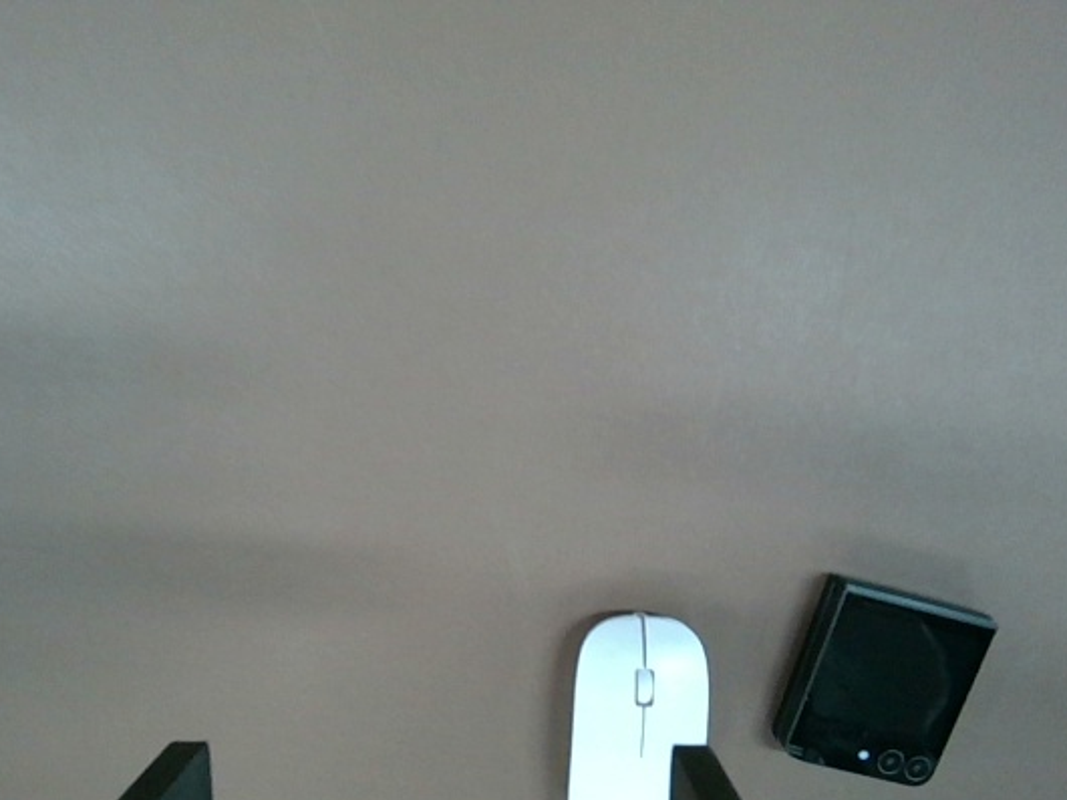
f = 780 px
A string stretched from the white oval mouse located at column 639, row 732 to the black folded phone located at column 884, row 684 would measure 11.4 centimeters.
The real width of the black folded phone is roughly 7.9 centimeters.
